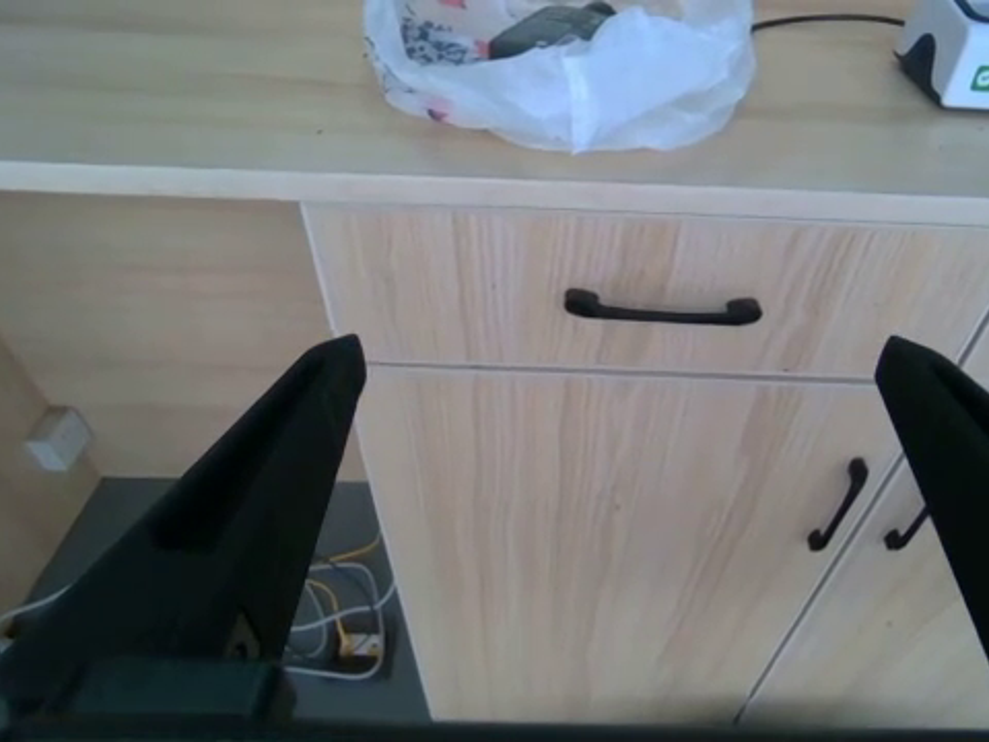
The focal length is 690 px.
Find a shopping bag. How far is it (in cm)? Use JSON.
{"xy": [598, 83], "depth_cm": 35.5}
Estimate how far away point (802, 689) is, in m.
0.911
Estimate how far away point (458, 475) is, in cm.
58.7
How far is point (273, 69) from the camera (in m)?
0.500
